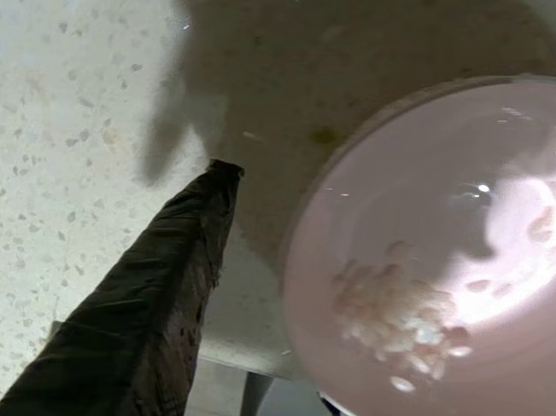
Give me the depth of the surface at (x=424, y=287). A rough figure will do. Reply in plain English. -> Somewhere near 21 cm.
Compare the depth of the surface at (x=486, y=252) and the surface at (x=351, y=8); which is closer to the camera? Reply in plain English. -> The closer one is the surface at (x=351, y=8).
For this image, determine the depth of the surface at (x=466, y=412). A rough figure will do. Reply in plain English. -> It's roughly 19 cm from the lens.
